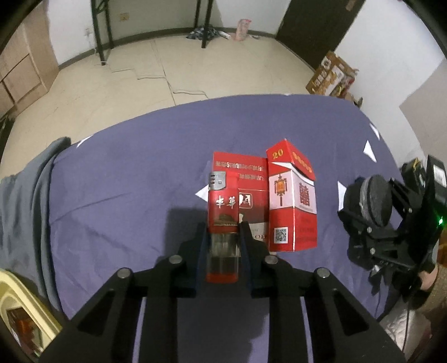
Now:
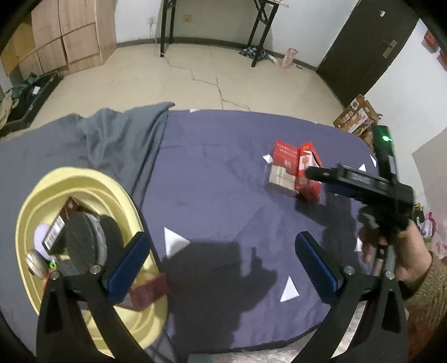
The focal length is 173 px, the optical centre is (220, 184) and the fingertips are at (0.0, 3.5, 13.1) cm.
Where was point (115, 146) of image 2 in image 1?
[14, 233]
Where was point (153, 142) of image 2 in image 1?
[41, 217]
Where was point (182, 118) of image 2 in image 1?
[65, 163]
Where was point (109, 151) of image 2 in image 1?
[11, 242]
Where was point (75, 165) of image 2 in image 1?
out of view
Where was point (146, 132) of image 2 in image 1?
[30, 204]
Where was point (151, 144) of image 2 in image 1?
[39, 221]
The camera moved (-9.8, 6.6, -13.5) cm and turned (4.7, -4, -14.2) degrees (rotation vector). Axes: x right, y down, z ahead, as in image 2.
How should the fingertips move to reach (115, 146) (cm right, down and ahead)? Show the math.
In image 1: (14, 233)
Lens distortion: too large to triangulate
Estimated depth ≈ 24.1 cm
Right of the camera ≈ -17.1 cm
Down from the camera ≈ -6.2 cm
From the fingertips = (right, down, depth) - fingertips = (-17.1, -6.2, 24.1) - (0.0, 3.5, 13.1) = (-17.1, -9.7, 11.0) cm
Between the fingers? no
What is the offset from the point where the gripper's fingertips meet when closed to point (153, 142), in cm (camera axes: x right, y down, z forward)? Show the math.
In image 1: (41, 217)
Lens distortion: too large to triangulate
Estimated depth ≈ 26.2 cm
Right of the camera ≈ -10.8 cm
Down from the camera ≈ -6.8 cm
From the fingertips = (right, down, depth) - fingertips = (-10.8, -6.8, 26.2) - (0.0, 3.5, 13.1) = (-10.8, -10.3, 13.1) cm
Between the fingers? no
